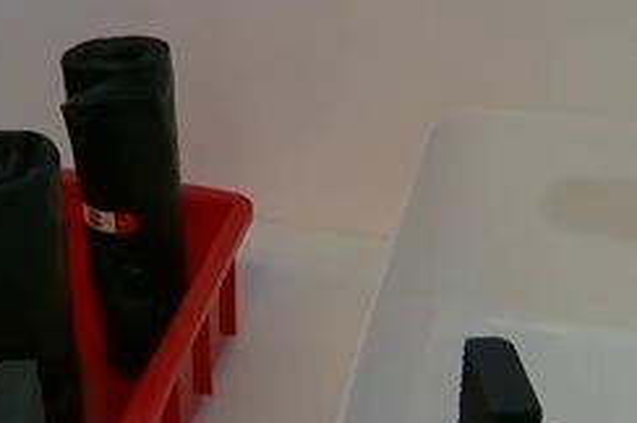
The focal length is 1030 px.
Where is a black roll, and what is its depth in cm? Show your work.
Pixel: (118, 79)
Edges: (83, 209), (177, 202)
Apparent size = sqrt((177 - 83)^2 + (209 - 202)^2) = 94 px
Real size ≈ 4.1 cm
Distance = focal length * real size / apparent size = 1030 * 4.1 / 94 = 44.9 cm
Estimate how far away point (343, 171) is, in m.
0.603
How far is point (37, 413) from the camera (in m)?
0.156
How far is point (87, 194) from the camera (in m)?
0.451
